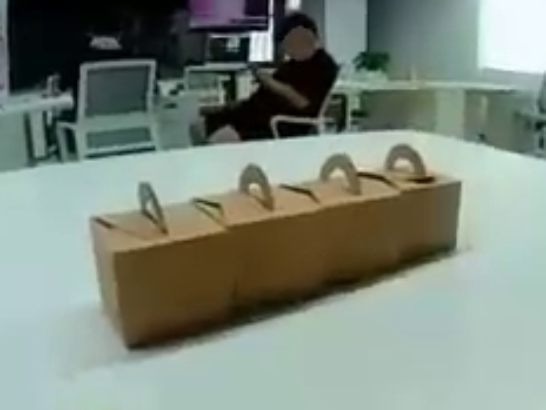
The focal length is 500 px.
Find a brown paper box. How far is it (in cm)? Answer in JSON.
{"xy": [165, 260], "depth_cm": 36.2}
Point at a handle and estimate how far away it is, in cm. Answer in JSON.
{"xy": [333, 166], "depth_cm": 51.2}
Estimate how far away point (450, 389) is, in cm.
31.8
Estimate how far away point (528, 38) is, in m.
4.90
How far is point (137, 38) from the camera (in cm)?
487.4
